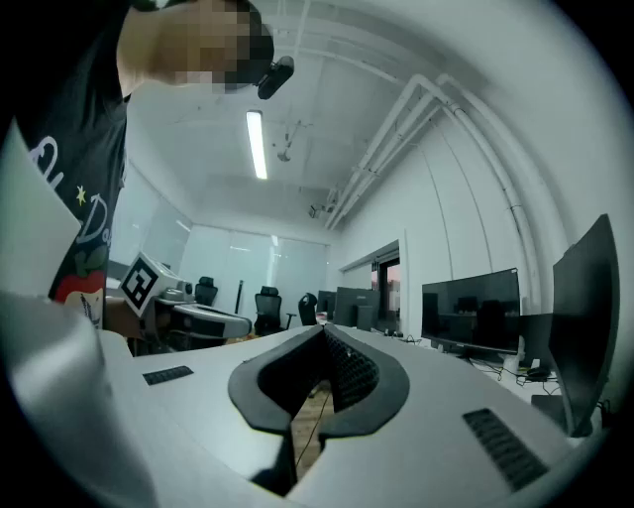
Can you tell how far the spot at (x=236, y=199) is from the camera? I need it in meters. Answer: 3.560 meters
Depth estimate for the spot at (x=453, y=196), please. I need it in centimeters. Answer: 94.5 centimeters
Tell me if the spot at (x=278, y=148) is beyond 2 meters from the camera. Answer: Yes
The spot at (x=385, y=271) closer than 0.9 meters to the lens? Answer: No
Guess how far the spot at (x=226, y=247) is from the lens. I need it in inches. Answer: 126.8 inches
